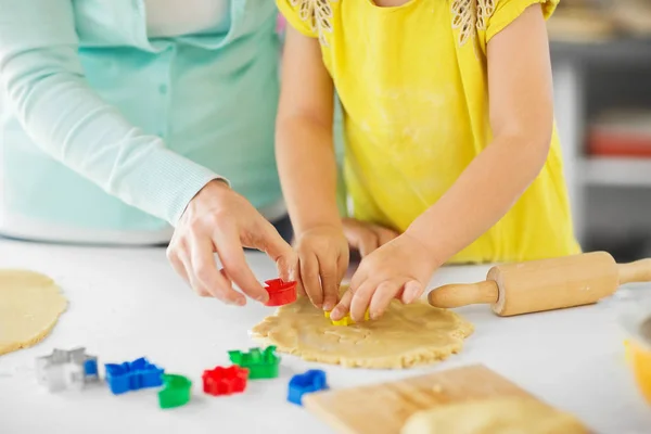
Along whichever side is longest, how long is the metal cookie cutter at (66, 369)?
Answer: 0.06 m.
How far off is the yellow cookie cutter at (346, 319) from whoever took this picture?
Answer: 1.44 m.
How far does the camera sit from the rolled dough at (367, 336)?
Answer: 1.40 m.
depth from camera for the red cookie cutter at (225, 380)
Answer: 1.27 m.
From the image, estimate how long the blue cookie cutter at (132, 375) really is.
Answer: 0.06 m.
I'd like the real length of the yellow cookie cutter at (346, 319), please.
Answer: 0.05 m.
